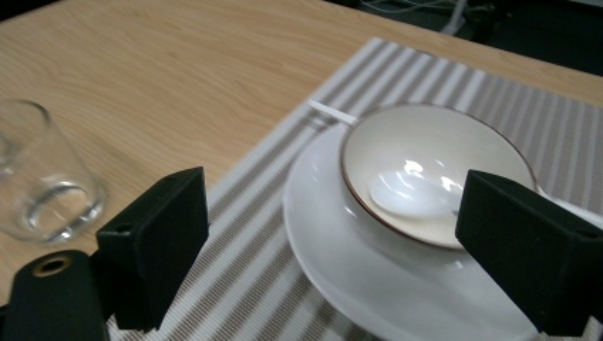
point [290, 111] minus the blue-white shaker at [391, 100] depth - Not in frame.
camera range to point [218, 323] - 19.6 centimetres.
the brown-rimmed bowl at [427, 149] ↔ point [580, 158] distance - 16.7 centimetres.
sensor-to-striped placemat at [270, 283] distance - 21.3 centimetres.
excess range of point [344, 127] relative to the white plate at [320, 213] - 4.6 centimetres.
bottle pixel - Not in view.
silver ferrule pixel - No silver ferrule in view.
